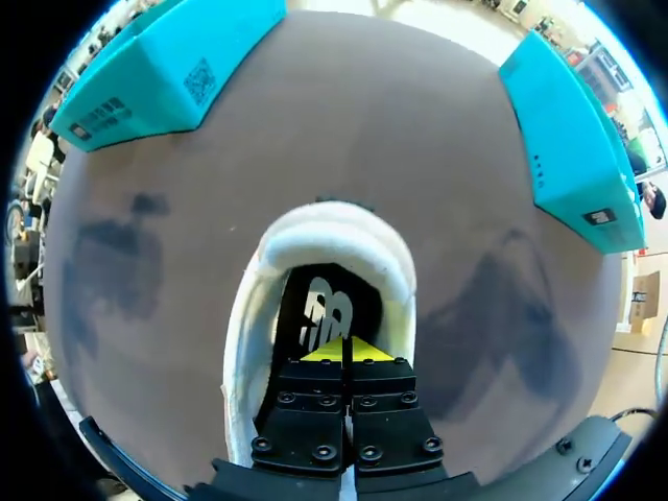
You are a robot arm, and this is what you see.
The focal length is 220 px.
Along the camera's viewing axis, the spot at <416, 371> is 171 millimetres out.
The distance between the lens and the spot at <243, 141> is 170 millimetres.
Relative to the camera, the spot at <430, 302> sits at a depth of 177 millimetres.
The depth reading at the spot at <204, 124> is 167 millimetres.
